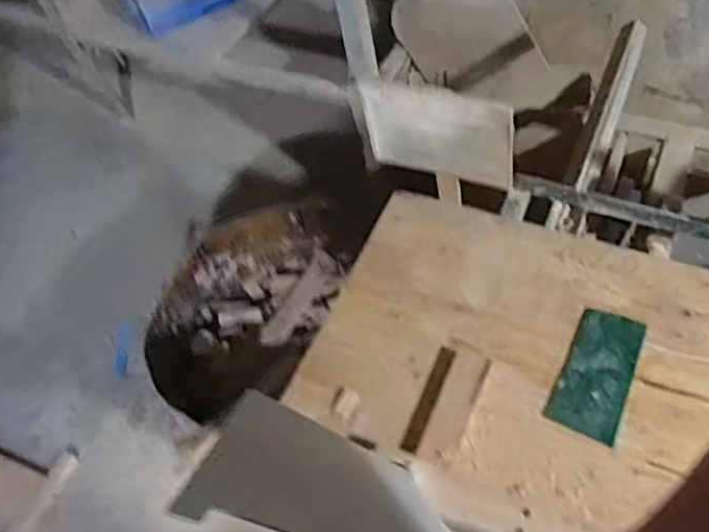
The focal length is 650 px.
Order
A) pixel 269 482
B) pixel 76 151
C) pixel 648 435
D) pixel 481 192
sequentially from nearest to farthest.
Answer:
pixel 269 482, pixel 648 435, pixel 481 192, pixel 76 151

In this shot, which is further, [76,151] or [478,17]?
[76,151]

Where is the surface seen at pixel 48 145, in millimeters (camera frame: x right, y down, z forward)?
(-1035, -408, 2286)

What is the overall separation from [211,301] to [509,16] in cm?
104.0

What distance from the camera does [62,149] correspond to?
2.29 m

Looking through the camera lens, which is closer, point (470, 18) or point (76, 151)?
point (470, 18)

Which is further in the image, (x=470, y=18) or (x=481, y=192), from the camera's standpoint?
(x=470, y=18)

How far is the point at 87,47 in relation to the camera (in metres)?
2.16

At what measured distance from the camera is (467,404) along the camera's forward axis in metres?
0.84

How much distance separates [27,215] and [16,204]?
68mm

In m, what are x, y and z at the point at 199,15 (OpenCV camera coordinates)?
(-0.446, -0.725, 1.923)

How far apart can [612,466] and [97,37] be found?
2.05m

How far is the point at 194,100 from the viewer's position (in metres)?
2.43

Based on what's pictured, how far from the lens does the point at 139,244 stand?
7.015ft

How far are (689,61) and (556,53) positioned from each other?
1.085 feet

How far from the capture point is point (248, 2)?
1.98 m

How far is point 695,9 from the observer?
1.53 metres

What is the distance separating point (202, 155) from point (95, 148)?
0.35 meters

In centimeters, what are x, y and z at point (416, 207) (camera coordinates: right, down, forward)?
(9.8, -9.3, 102.9)

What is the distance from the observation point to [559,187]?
1038 millimetres

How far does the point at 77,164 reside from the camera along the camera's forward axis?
89.28 inches

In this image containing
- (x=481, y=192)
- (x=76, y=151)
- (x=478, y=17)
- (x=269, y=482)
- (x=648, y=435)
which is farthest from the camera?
(x=76, y=151)

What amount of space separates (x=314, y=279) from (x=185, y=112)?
108.4cm
